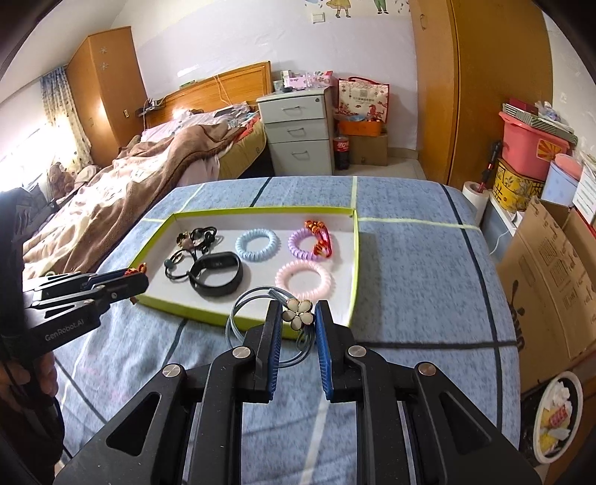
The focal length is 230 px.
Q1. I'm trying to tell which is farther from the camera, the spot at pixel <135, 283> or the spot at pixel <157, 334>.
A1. The more distant is the spot at pixel <157, 334>.

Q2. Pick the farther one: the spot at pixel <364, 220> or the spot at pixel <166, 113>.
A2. The spot at pixel <166, 113> is the farther one.

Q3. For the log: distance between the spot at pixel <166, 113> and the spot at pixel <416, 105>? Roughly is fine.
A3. The distance is about 217 centimeters.

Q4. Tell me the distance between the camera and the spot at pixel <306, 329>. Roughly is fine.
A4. Maybe 11 centimeters.

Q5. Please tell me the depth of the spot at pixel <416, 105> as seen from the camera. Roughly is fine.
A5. Roughly 124 centimeters.

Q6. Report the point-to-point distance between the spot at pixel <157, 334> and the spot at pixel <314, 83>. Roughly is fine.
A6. The distance is about 157 centimeters.

